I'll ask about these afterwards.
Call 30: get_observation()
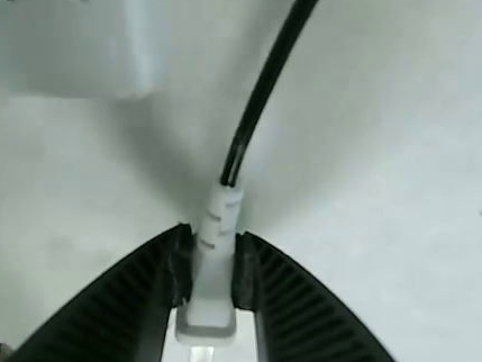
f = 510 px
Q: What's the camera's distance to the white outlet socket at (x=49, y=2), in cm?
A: 7 cm, roughly.
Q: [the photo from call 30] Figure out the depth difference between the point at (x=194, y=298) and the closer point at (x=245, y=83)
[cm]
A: Around 2 cm, I think.
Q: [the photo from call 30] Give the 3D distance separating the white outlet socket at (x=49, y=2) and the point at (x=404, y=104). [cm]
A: Approximately 7 cm.
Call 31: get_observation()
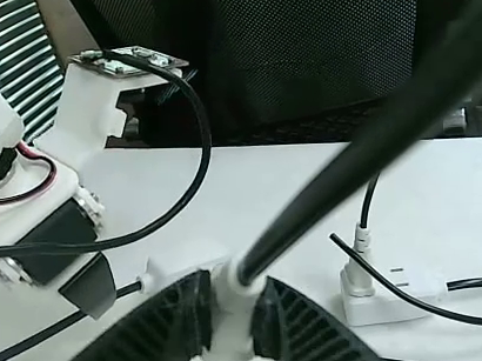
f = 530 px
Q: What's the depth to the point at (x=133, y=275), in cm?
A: 36 cm, roughly.
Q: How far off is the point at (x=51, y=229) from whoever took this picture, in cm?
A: I'd say 21 cm.
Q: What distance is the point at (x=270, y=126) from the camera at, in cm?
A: 70 cm, roughly.
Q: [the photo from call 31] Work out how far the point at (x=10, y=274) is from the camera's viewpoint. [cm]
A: Somewhere near 21 cm.
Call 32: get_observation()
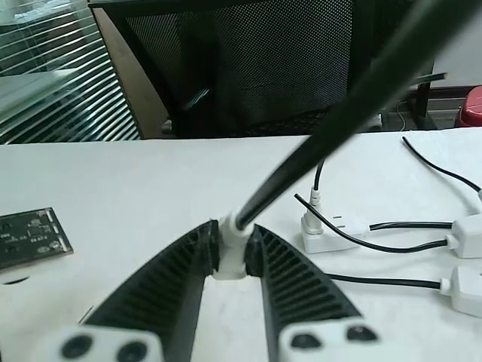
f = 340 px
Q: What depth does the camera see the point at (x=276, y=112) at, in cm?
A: About 69 cm.
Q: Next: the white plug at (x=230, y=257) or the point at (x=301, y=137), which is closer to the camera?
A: The white plug at (x=230, y=257) is nearer the lens.
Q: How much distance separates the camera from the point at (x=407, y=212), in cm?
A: That's 32 cm.
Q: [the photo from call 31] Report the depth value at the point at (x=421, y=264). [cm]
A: About 32 cm.
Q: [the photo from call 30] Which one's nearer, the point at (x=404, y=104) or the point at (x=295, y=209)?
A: The point at (x=404, y=104) is closest.
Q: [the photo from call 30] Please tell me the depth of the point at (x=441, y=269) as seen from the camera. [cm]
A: Depth: 12 cm.
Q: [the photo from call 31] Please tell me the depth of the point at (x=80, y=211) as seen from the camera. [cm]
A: Roughly 22 cm.
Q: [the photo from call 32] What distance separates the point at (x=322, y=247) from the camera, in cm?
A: 29 cm or so.
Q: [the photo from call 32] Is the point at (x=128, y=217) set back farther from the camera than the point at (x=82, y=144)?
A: No.
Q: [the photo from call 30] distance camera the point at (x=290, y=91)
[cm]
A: Approximately 10 cm.
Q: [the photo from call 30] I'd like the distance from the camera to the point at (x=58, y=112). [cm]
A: Roughly 11 cm.
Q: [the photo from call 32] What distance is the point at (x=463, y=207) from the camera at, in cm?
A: Looks like 32 cm.
